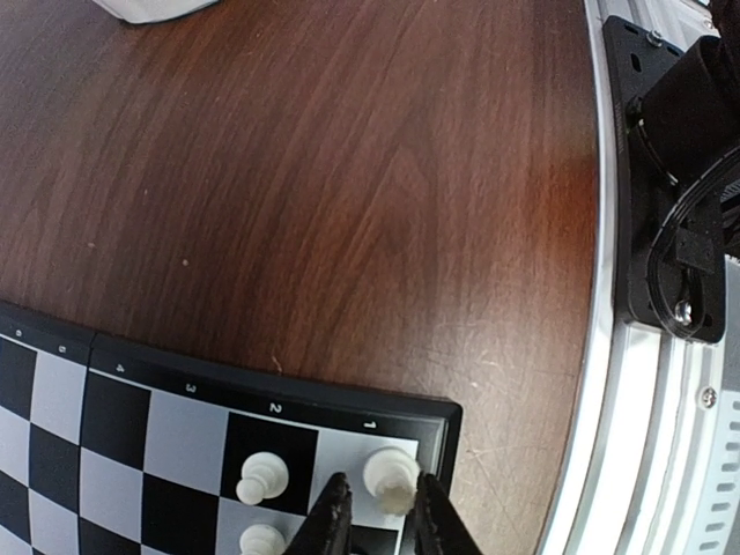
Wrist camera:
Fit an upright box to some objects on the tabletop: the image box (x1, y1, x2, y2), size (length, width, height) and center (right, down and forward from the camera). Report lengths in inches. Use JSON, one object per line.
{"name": "white object", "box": [236, 452, 289, 505], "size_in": [0.6, 0.5, 1.4], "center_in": [-1.3, 2.5, 4.5]}

